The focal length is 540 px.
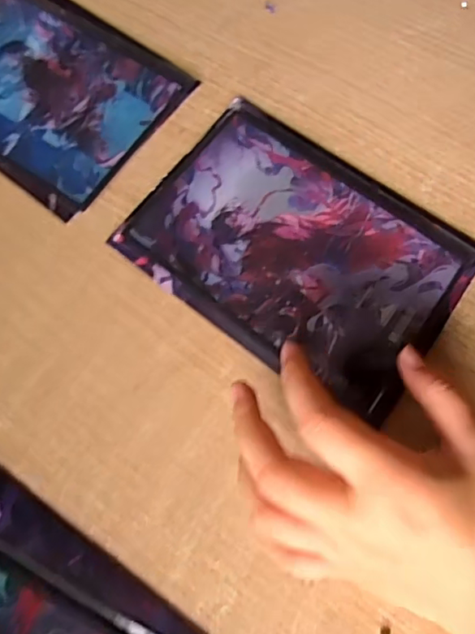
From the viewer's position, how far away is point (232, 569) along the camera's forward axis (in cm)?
29.1

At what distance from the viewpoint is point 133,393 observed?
31.9 cm

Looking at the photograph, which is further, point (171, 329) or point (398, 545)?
point (171, 329)

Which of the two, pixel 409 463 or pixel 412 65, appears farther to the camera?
pixel 412 65

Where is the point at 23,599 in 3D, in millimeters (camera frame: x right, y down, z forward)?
(-90, 121, 304)

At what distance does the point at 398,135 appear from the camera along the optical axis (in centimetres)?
31.4

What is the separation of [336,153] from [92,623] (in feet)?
0.865

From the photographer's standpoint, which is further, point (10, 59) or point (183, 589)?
point (10, 59)

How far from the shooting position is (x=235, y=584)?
29.0 centimetres

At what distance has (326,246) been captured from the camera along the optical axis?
0.304 m

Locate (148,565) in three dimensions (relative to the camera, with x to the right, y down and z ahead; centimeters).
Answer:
(-3.6, 11.1, 30.0)

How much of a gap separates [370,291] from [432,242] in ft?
0.148

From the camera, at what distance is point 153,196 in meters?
0.336

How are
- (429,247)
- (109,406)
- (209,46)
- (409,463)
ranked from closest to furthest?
(409,463)
(429,247)
(109,406)
(209,46)

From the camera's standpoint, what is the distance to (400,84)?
0.320 metres

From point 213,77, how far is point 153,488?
246 millimetres

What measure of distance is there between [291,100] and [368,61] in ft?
0.198

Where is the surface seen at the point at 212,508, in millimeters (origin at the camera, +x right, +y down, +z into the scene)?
(-7, 89, 299)

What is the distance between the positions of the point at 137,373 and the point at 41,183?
0.134 metres

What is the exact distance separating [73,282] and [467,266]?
0.226 meters

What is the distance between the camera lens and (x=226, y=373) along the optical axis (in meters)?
0.311

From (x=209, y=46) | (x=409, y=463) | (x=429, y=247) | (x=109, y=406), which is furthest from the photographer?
(x=209, y=46)

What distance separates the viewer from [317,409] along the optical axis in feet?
0.748
